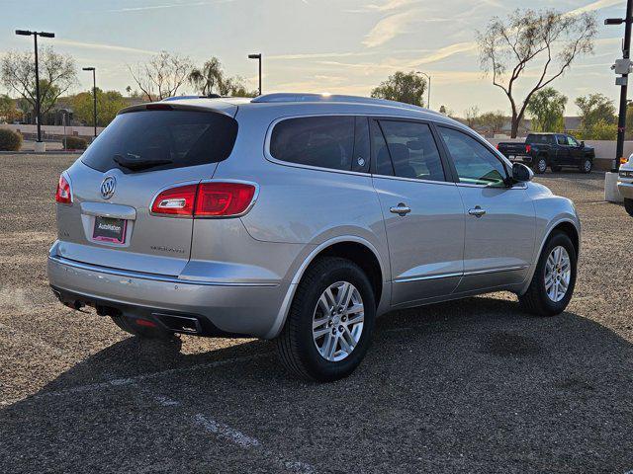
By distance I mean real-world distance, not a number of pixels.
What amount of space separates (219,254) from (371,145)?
1.56 meters

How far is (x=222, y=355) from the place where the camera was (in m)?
5.52

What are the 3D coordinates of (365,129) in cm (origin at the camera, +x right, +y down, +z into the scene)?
(34, -75, 535)

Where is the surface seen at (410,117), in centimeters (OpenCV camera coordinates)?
(71, -90, 577)

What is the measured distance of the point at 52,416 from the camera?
4.23 meters

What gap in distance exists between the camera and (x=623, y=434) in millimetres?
4184

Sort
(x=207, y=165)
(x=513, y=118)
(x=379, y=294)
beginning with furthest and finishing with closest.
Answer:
(x=513, y=118) → (x=379, y=294) → (x=207, y=165)

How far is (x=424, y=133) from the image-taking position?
5.85m

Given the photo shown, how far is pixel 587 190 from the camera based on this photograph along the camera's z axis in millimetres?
24594

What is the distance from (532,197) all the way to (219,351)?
3044 mm

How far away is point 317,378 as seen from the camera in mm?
4836

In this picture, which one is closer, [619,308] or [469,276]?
[469,276]

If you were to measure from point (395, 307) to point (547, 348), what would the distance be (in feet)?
4.25

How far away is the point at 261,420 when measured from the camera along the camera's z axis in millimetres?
4246

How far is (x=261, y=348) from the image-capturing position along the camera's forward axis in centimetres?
573

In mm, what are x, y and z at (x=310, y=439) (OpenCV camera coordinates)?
(-33, 1054, 3990)

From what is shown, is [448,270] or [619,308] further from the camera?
[619,308]

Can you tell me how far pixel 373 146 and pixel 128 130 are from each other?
1.66m

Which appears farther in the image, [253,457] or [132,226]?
[132,226]

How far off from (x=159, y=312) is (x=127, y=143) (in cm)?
116

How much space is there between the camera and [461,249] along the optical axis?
232 inches

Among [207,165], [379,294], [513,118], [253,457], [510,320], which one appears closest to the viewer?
[253,457]

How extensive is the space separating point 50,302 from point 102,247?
261cm
